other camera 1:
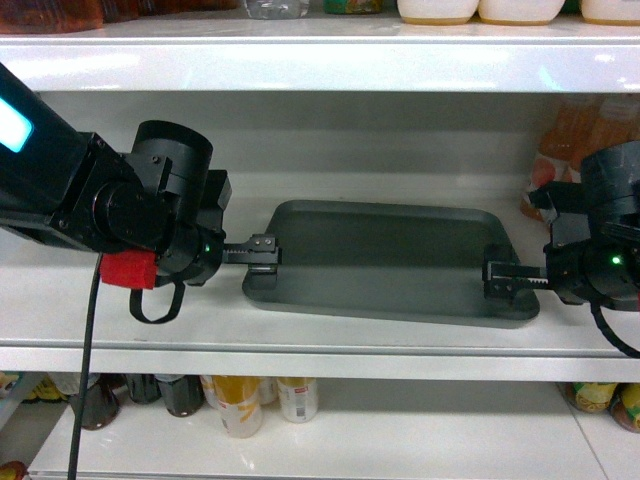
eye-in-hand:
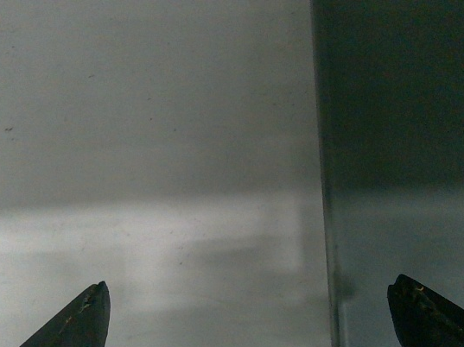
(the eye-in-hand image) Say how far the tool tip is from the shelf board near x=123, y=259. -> 4 cm.
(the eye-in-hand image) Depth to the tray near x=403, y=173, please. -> Depth: 12 cm.
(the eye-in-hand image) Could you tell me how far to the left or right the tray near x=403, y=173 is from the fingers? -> 6 cm to the right, approximately.
